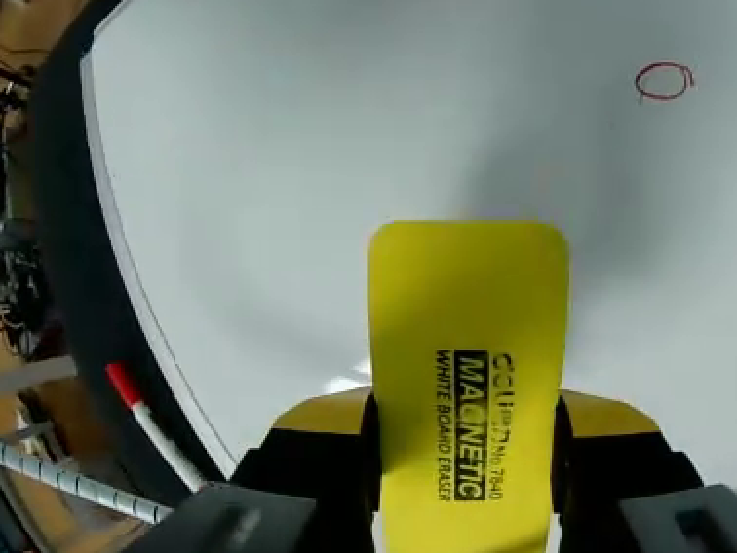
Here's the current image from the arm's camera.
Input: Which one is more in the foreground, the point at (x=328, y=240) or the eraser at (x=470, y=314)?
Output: eraser at (x=470, y=314)
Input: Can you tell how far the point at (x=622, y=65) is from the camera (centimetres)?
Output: 17
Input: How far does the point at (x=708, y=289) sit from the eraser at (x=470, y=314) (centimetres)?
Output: 17
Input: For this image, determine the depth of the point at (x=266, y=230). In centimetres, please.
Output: 23
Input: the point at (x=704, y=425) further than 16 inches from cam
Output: nope
